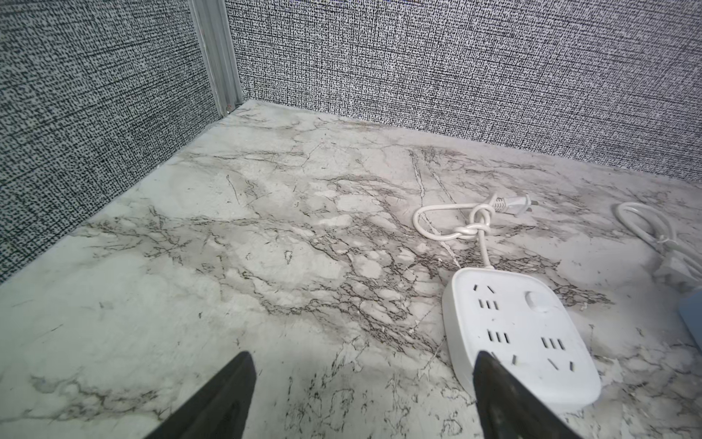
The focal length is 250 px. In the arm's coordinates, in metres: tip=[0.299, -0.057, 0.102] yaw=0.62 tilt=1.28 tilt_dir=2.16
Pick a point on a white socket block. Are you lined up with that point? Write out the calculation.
White socket block: at (505, 316)
Spot straight below the gripper: (341, 425)
Gap right in the image ≈ 0.127 m
Gap up in the image ≈ 0.063 m
Image right, in the arm's axes = (cos(yaw), sin(yaw)) = (cos(0.62), sin(0.62)) = (0.814, 0.581)
Image up, in the arm's axes = (-sin(yaw), cos(yaw)) = (-0.581, 0.814)
Move = gap right · image right + gap up · image up = 0.127 · (0.814, 0.581) + 0.063 · (-0.581, 0.814) = (0.067, 0.125) m
Goal = tip + move = (0.299, -0.057) + (0.067, 0.125) = (0.366, 0.068) m
Length of the move = √(0.067² + 0.125²) = 0.142 m
Lined up (within 0.02 m)? 0.142 ≥ 0.02, so no
